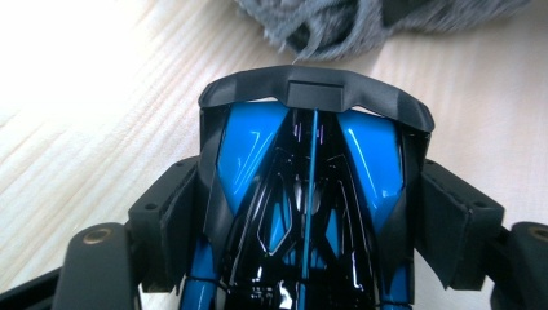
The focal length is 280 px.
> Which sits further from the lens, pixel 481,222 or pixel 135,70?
Pixel 135,70.
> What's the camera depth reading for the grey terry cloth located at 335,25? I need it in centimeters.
11.2 cm.
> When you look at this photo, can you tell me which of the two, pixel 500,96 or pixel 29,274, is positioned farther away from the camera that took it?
Pixel 500,96.
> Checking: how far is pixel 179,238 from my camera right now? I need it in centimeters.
7.2 cm.
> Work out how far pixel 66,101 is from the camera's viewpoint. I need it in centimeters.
12.8 cm.
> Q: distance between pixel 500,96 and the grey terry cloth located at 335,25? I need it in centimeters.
9.1 cm.
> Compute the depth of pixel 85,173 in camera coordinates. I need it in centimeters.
11.5 cm.
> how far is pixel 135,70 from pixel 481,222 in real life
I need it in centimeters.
14.6 cm.
